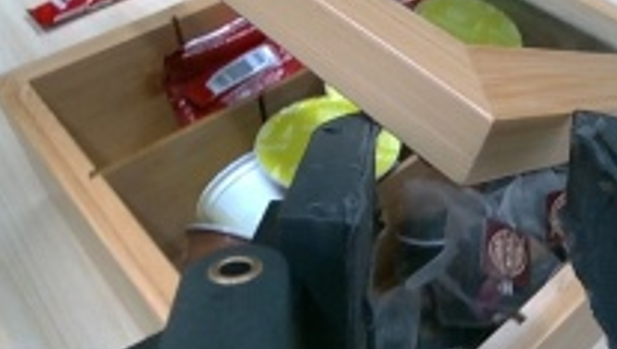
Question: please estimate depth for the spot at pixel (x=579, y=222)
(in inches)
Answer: 3.4 in

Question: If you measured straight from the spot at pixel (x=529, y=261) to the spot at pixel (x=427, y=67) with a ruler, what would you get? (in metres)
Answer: 0.143 m

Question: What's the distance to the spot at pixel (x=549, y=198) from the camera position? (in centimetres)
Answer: 23.8 cm

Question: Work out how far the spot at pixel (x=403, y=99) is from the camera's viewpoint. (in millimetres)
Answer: 97 mm

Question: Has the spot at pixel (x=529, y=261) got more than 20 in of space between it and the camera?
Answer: no

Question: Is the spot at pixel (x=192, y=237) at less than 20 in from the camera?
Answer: yes

